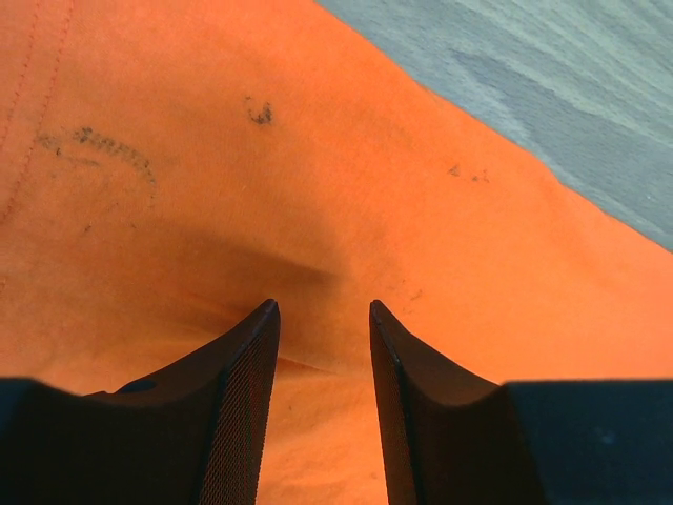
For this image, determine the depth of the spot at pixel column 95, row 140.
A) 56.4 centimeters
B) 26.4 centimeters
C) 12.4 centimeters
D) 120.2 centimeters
C) 12.4 centimeters
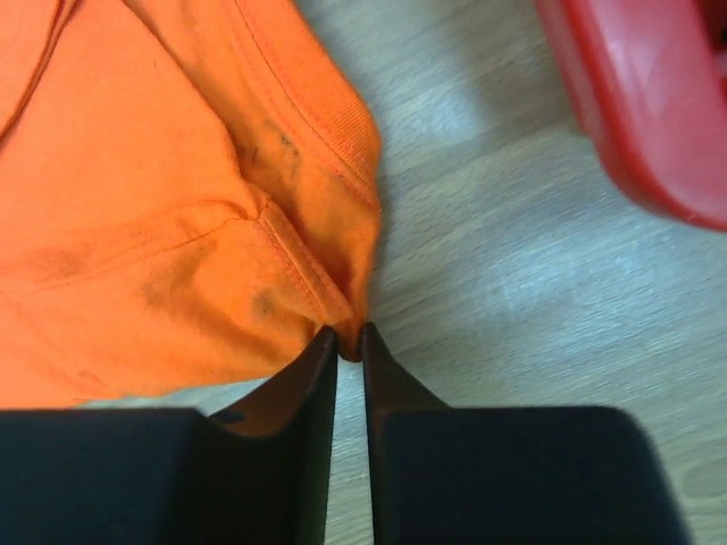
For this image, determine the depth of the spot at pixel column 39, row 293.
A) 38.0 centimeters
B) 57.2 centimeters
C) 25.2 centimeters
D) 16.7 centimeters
D) 16.7 centimeters
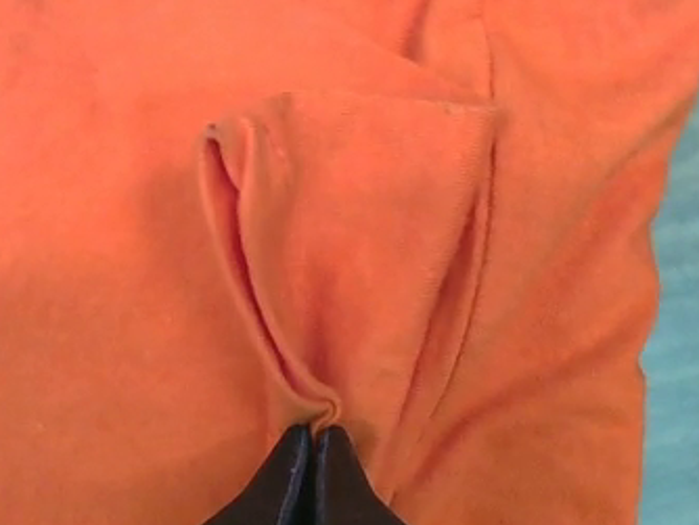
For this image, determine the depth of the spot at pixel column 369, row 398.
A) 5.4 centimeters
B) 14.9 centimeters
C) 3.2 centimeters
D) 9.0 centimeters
B) 14.9 centimeters
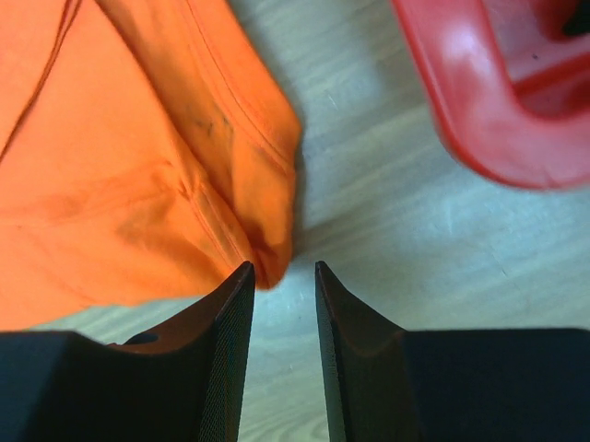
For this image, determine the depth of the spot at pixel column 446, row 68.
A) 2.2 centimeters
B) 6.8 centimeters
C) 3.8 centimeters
B) 6.8 centimeters
